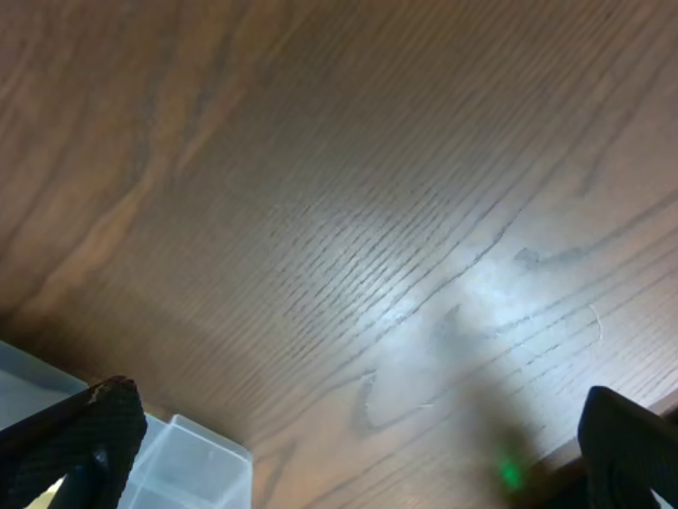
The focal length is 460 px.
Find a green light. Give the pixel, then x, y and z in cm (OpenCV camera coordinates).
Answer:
(512, 474), at (13.8, 17.5, 35.9)

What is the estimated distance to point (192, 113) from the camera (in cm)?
23.6

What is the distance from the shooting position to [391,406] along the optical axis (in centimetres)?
32.5

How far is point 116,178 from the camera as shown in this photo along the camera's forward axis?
0.25m

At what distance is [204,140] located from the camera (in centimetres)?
24.2

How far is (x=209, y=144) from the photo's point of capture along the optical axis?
0.24m

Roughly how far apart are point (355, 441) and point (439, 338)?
106 mm

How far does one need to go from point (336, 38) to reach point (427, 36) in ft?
0.15

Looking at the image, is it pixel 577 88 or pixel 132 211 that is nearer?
pixel 577 88

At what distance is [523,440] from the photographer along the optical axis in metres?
0.34

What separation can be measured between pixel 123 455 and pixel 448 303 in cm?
22.7

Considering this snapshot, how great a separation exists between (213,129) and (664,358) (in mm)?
334

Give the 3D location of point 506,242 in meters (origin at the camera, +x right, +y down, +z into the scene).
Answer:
(0.101, -0.007, 0.271)

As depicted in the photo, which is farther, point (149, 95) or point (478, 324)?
point (478, 324)

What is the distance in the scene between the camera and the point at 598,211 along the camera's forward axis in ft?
0.87

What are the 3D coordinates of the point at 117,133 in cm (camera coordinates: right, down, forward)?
(-11.4, -6.2, 23.9)

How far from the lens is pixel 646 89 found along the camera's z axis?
0.770ft

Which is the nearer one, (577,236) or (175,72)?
(175,72)
